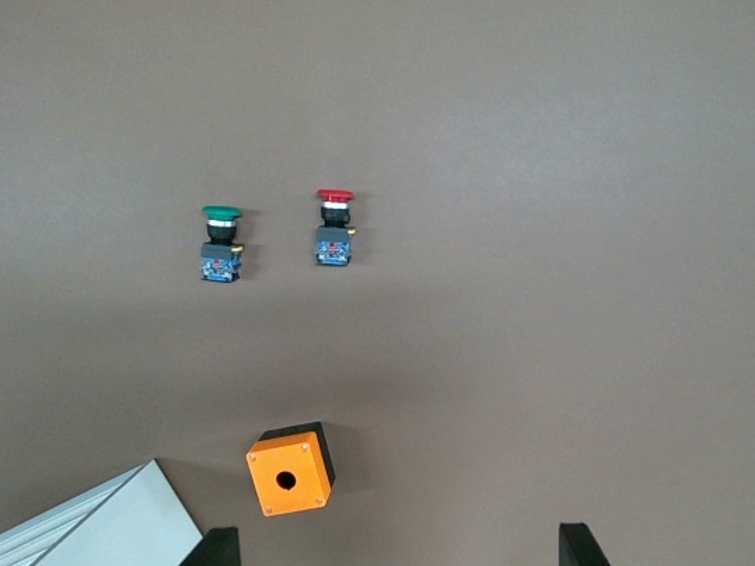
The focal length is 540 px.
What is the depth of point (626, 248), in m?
0.593
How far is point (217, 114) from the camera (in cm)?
56.7
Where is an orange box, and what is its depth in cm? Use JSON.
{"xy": [290, 467], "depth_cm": 59.1}
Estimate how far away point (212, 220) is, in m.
0.564
